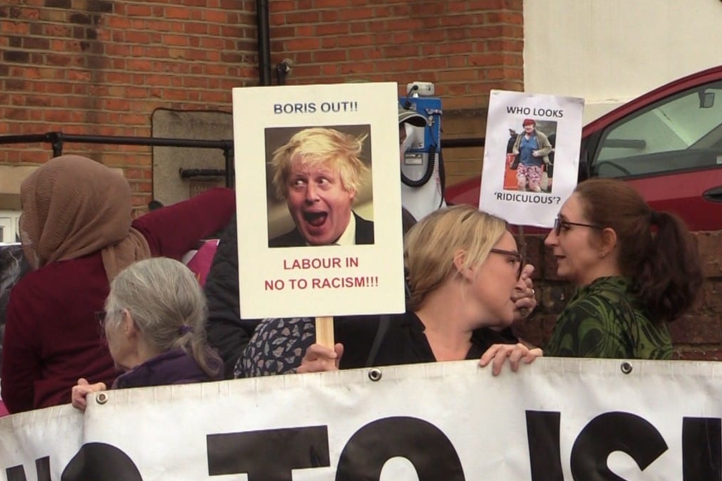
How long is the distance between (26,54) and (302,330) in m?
10.9

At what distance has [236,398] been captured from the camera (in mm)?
7279

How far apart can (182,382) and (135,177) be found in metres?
11.7

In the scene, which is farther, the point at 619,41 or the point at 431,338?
the point at 619,41

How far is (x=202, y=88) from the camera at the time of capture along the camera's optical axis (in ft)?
65.6

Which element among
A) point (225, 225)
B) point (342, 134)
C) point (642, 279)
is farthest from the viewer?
point (225, 225)

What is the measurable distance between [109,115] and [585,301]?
1136 cm

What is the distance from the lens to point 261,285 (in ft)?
22.8

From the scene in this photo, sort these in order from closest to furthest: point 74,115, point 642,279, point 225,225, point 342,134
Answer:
point 342,134 → point 642,279 → point 225,225 → point 74,115

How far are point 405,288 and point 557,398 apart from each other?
50 centimetres

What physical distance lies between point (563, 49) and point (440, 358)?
38.8 feet

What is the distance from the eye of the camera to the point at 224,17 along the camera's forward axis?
20.2 meters

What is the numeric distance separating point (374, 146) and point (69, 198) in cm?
176

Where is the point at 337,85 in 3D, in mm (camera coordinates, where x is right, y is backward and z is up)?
(-56, -6990, 372)

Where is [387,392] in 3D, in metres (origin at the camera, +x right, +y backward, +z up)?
(0.07, -7.31, -0.38)

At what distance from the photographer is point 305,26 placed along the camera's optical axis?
800 inches

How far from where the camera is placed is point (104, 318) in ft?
26.3

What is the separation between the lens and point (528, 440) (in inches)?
289

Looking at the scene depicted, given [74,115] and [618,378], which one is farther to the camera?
[74,115]

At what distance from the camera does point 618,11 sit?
753 inches

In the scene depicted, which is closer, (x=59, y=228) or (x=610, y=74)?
(x=59, y=228)

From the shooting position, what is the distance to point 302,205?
22.9 ft

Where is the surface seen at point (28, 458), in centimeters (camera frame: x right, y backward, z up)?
(-89, -778, -58)
